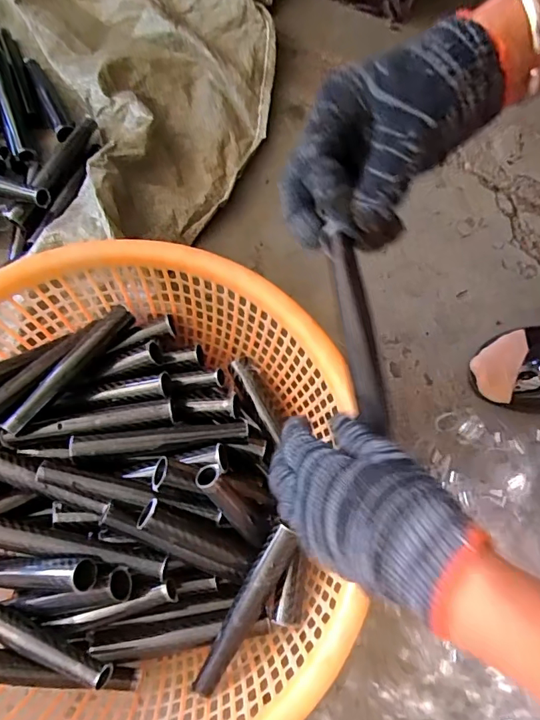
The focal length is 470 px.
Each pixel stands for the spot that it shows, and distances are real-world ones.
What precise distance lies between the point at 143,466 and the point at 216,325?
149 millimetres

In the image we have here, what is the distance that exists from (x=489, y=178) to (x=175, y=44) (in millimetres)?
418

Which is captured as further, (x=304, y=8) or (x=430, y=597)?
(x=304, y=8)

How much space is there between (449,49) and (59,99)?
509mm

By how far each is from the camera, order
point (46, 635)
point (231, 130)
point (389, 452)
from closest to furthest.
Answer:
point (389, 452) → point (46, 635) → point (231, 130)

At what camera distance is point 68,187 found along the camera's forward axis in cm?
51.9

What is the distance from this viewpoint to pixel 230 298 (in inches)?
16.46

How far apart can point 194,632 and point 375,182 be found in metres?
0.364

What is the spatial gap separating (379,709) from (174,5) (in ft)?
2.723

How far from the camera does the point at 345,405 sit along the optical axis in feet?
1.238

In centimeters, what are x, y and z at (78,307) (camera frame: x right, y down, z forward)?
(-18.1, -4.9, 45.1)

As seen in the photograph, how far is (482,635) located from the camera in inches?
8.26

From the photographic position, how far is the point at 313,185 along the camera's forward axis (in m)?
0.268

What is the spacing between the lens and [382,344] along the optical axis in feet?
1.686

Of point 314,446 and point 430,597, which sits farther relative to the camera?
point 314,446

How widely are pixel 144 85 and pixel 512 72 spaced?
0.454 m

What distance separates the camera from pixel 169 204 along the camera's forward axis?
53.5 cm

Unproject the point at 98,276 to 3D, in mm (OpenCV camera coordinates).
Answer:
(-152, -73, 422)

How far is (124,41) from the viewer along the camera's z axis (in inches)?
24.72

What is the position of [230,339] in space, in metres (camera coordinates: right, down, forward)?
(-0.039, -0.019, 0.469)

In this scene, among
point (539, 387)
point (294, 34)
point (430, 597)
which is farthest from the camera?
point (294, 34)

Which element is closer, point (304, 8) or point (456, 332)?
point (456, 332)

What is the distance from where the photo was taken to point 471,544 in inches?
8.44
